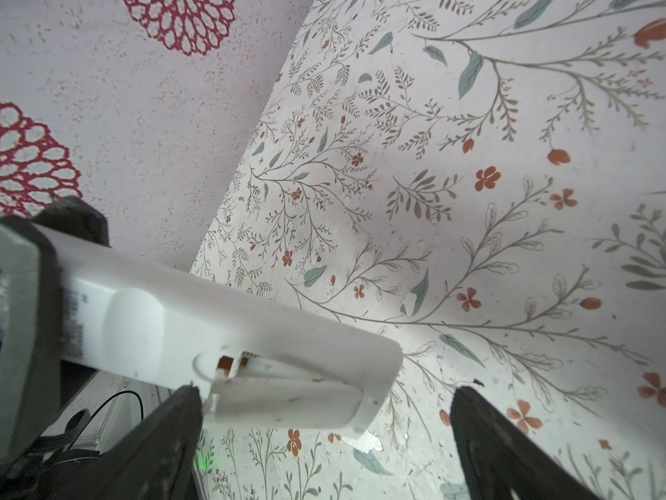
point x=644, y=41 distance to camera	6 in
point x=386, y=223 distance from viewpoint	9 in
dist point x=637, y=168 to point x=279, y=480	13 in
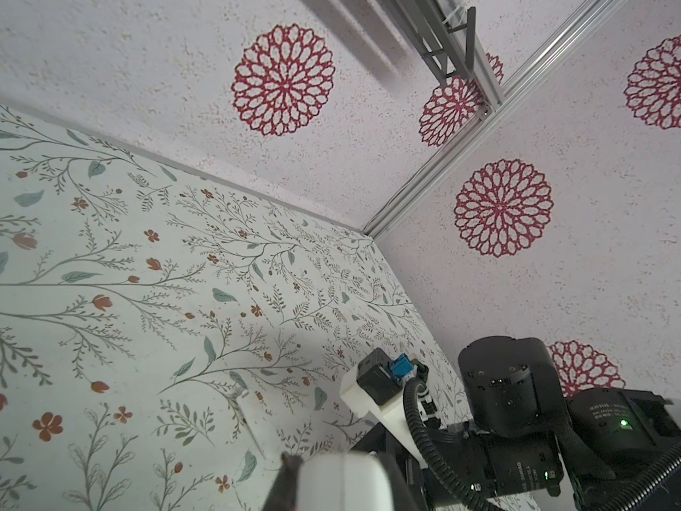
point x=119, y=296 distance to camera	13 in
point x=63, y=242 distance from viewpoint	13 in
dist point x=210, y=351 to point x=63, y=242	6 in
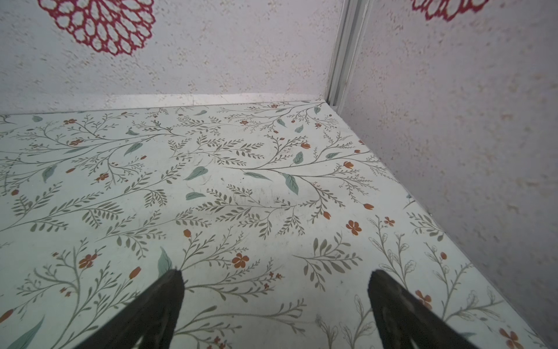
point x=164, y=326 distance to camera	3 in
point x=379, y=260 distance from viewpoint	8 in
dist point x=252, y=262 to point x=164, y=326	4 in
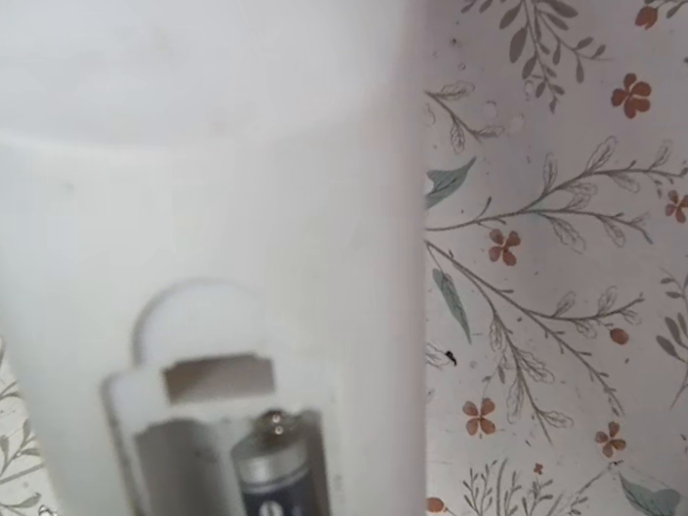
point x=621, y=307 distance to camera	10 in
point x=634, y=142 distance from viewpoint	11 in
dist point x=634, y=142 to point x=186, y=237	10 in
